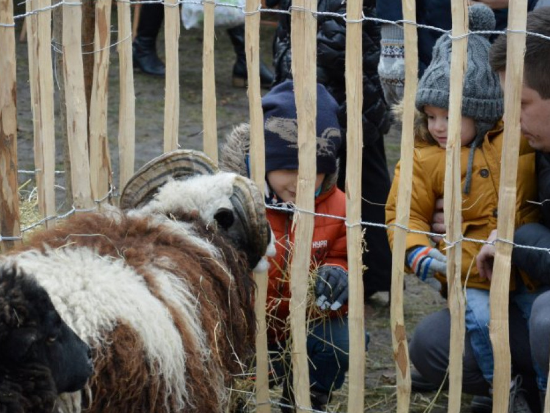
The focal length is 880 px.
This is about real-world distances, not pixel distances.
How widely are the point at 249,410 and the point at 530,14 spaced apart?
1786mm

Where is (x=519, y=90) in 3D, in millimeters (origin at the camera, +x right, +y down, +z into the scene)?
(717, -339, 2580)

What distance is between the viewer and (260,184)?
2.99m

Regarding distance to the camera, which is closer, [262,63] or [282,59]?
[282,59]

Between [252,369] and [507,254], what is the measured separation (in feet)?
3.64

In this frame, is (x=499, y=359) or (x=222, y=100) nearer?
(x=499, y=359)

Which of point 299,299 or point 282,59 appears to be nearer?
point 299,299

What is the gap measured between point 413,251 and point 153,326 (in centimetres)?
125

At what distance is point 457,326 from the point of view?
9.22 ft

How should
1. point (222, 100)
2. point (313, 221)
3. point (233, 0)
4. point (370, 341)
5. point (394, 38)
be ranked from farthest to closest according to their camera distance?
point (222, 100)
point (233, 0)
point (370, 341)
point (394, 38)
point (313, 221)

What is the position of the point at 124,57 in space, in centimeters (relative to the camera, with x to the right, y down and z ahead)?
(-53, -52, 309)

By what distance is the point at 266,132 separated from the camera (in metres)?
3.19

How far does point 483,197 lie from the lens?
3.23m

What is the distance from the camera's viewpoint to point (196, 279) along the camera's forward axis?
2488 millimetres

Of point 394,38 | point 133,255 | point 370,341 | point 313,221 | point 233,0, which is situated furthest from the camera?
point 233,0

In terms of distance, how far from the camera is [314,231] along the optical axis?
331 centimetres

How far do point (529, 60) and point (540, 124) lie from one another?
0.69 ft

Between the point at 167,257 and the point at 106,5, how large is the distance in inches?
40.8

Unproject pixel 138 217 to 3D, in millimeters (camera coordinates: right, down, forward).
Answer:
(-398, 32, 2590)

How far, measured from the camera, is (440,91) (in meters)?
3.13

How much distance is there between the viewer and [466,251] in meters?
3.24

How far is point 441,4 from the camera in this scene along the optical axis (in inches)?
150

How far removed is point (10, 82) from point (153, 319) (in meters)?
0.96
